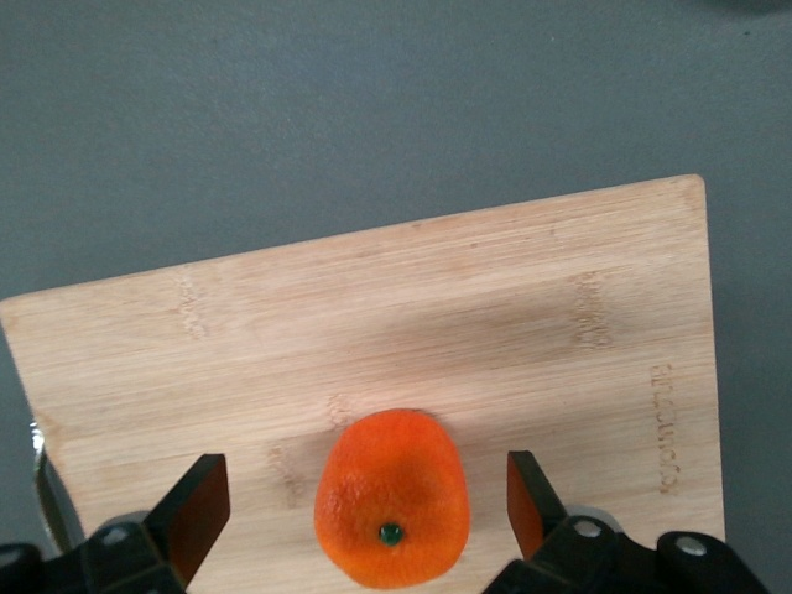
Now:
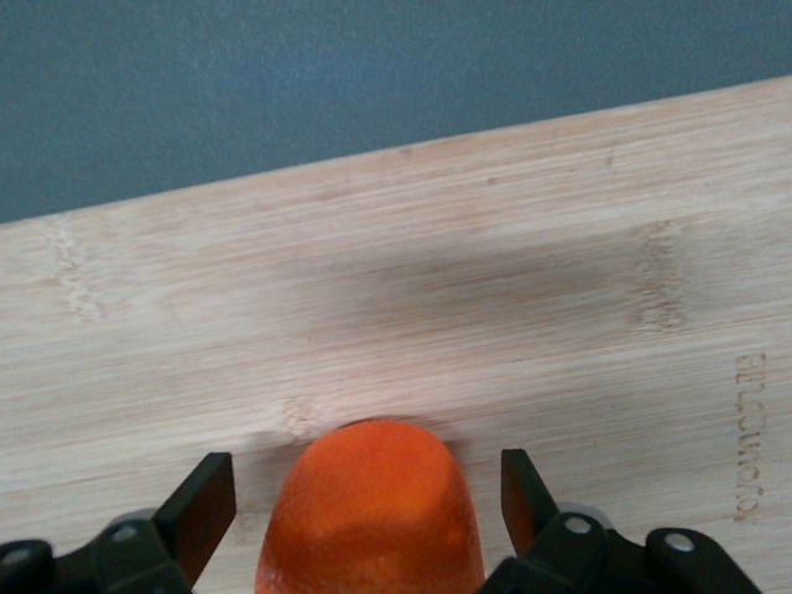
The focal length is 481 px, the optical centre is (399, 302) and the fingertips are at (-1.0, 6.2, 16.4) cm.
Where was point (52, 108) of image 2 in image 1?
[180, 195]
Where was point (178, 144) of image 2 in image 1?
[261, 218]
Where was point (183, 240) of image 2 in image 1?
[265, 283]
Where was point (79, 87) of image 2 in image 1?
[198, 182]
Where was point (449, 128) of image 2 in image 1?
[446, 208]
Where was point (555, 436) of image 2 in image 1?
[523, 425]
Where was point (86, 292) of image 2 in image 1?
[196, 318]
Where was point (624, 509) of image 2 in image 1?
[577, 483]
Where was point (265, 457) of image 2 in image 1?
[313, 439]
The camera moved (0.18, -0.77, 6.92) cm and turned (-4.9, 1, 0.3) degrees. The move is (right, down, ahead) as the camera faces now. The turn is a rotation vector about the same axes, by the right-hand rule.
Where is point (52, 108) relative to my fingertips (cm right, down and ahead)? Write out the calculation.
In image 1: (180, 195)
Lens distortion: small
Corrected for the turn = (180, 195) rotated by (4.9, -1, -0.3) degrees = (164, 151)
Shift in x = 164 - 52 = 112 px
Pixels from centre = 164 - 399 = -235 px
Depth = (focal length × move right - pixels from centre × move ahead) / shift = (481 × 0.18 - (-235) × 6.92) / 112 = (86.58 - (-1626.2)) / 112 = 1712.78 / 112 = 15.3 cm
Right of the camera = (x - centre x) × depth / focal length = (52 - 399) × 15.3 / 481 = -11.0 cm
Down from the camera = (y - centre y) × depth / focal length = (108 - 302) × 15.3 / 481 = -6.2 cm
From the fingertips = (right, down, depth) - fingertips = (-11.0, -6.2, 15.3) - (-1.0, 6.2, 16.4) = (-10.0, -12.4, -1.1) cm
Between the fingers? no
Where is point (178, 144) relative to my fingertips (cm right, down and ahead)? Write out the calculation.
In image 1: (261, 218)
Lens distortion: small
Corrected for the turn = (261, 218) rotated by (4.9, -1, -0.3) degrees = (249, 175)
Shift in x = 249 - 178 = 71 px
Pixels from centre = 249 - 399 = -150 px
Depth = (focal length × move right - pixels from centre × move ahead) / shift = (481 × 0.18 - (-150) × 6.92) / 71 = (86.58 - (-1038)) / 71 = 1124.58 / 71 = 15.8 cm
Right of the camera = (x - centre x) × depth / focal length = (178 - 399) × 15.8 / 481 = -7.3 cm
Down from the camera = (y - centre y) × depth / focal length = (144 - 302) × 15.8 / 481 = -5.2 cm
From the fingertips = (right, down, depth) - fingertips = (-7.3, -5.2, 15.8) - (-1.0, 6.2, 16.4) = (-6.3, -11.4, -0.6) cm
Between the fingers? no
